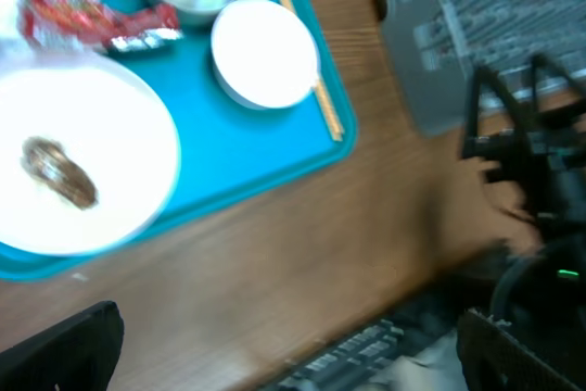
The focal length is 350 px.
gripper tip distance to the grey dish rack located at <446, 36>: 444mm
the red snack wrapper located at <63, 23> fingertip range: 350mm
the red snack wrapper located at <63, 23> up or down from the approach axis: up
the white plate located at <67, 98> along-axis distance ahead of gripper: 262mm
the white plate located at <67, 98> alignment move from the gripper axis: left 209mm, up 11mm
